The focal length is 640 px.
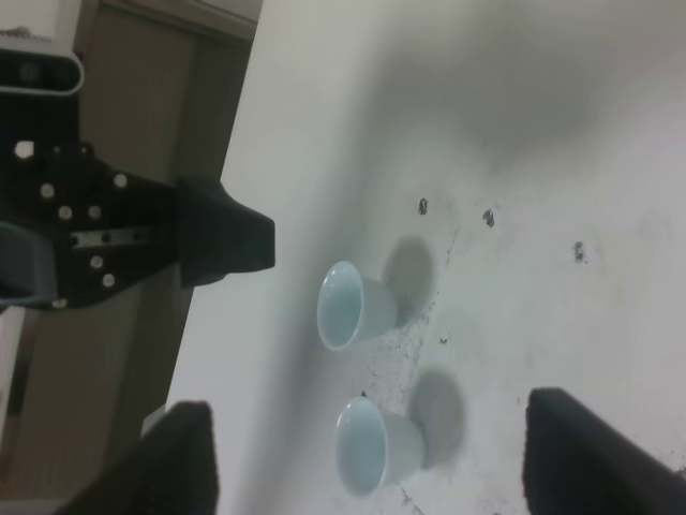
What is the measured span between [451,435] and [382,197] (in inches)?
7.24

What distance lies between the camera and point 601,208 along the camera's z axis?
305 mm

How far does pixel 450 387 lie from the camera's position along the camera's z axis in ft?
1.226

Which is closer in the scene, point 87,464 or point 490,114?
point 490,114

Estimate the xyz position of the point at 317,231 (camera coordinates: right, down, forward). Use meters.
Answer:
(-0.020, -0.026, 0.555)

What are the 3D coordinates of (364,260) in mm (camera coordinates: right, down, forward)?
(18, -1, 480)

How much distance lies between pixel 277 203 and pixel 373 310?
0.275 metres

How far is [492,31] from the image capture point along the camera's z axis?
1.309ft

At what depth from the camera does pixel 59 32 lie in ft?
5.808

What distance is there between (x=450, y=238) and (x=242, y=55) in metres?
1.896

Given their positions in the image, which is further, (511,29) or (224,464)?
(224,464)

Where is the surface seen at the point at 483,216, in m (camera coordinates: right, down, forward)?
(0.083, -0.026, 0.374)

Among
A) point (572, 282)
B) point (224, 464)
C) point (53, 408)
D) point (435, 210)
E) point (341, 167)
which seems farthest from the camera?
point (53, 408)

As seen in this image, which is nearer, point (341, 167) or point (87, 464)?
point (341, 167)

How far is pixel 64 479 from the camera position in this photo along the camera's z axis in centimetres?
192.9

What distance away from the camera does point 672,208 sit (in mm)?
274

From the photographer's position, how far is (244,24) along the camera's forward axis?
210.1 centimetres

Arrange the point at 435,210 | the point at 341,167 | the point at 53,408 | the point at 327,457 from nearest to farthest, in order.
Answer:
the point at 435,210, the point at 327,457, the point at 341,167, the point at 53,408

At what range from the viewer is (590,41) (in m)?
0.329

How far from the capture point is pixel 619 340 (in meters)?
0.285

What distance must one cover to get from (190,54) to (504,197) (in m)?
1.856

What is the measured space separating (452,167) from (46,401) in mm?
1778

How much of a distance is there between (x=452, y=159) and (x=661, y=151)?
5.69 inches
